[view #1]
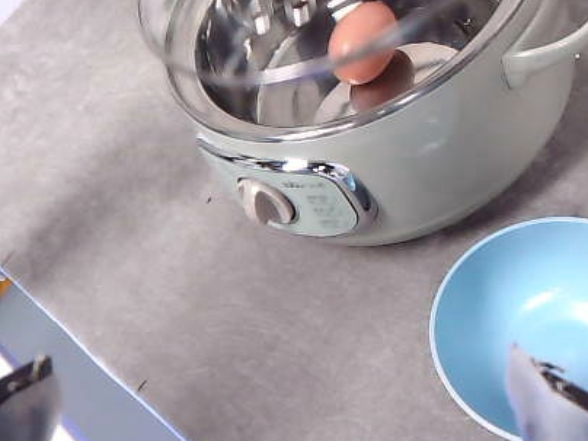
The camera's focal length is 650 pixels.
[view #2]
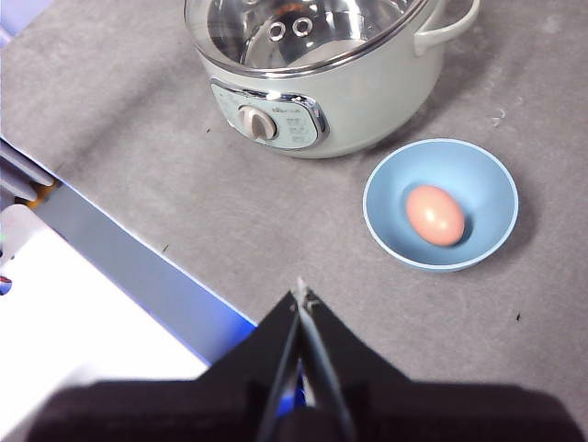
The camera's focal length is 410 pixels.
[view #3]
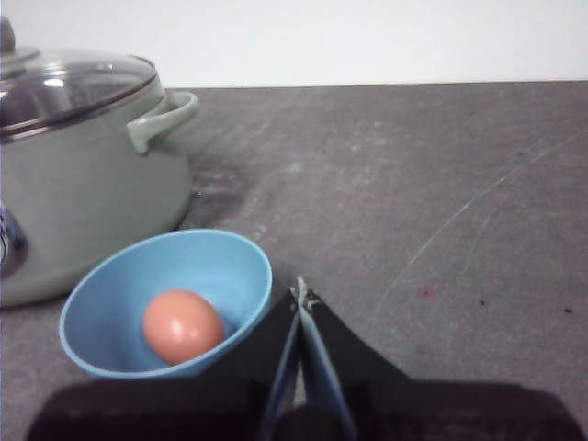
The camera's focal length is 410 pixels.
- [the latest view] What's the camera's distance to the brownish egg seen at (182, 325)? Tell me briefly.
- Roughly 24.8 cm from the viewpoint.
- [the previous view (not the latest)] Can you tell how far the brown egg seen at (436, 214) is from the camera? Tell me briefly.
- That's 35.7 cm.
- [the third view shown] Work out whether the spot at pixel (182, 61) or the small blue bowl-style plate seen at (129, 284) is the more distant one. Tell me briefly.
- The farther one is the spot at pixel (182, 61).
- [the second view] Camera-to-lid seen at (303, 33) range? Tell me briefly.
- It's roughly 49.8 cm from the lens.
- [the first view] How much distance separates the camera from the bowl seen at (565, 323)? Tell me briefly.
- Its depth is about 36.2 cm.
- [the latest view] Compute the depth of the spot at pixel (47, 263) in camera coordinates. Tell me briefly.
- Depth: 29.1 cm.
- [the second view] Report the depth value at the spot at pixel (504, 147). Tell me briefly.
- It's roughly 40.7 cm from the lens.
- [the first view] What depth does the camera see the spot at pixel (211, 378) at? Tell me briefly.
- Roughly 44.6 cm from the viewpoint.
